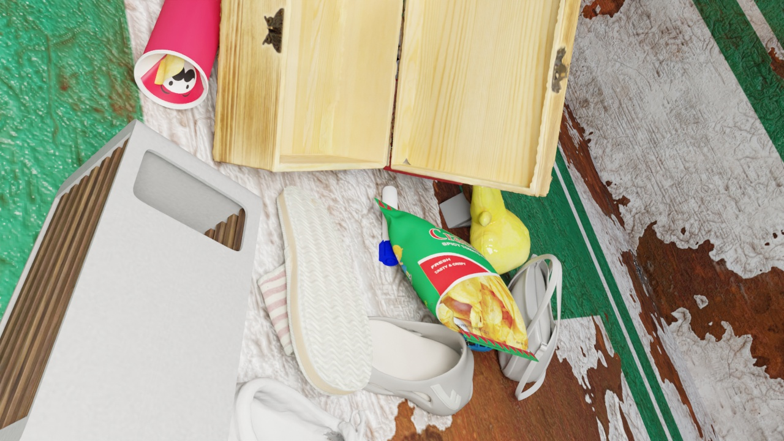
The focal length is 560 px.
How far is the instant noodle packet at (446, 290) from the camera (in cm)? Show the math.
Edges: (384, 202), (521, 357)
True span across the line of sight ≈ 28.5 cm
Span in the image = √((521 - 384)² + (357 - 202)²) = 207 px
Depth = focal length · true span / span in the image = 560 · 28.5 / 207 = 77.1 cm
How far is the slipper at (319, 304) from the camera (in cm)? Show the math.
Edges: (308, 193), (334, 396)
True span across the line of sight ≈ 22.2 cm
Span in the image = √((334 - 308)² + (396 - 193)²) = 205 px
Depth = focal length · true span / span in the image = 560 · 22.2 / 205 = 60.6 cm
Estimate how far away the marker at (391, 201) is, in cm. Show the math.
Edges: (388, 185), (388, 266)
True span across the line of sight ≈ 11.9 cm
Span in the image = 266 - 185 = 81 px
Depth = focal length · true span / span in the image = 560 · 11.9 / 81 = 82.3 cm
